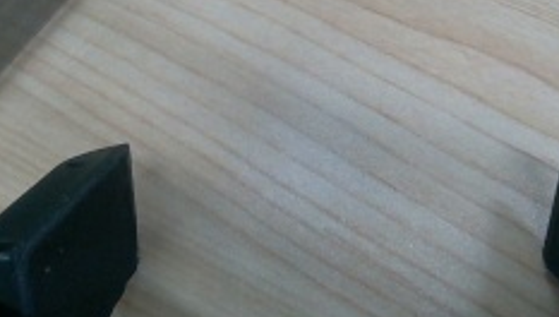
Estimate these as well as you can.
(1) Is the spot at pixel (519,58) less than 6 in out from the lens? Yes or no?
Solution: yes
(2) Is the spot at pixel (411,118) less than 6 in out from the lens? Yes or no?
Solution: yes
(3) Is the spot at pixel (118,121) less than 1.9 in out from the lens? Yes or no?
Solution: no
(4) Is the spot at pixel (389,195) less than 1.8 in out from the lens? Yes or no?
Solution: no
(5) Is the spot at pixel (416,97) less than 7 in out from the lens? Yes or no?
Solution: yes
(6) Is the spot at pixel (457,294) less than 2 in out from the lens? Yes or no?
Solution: no
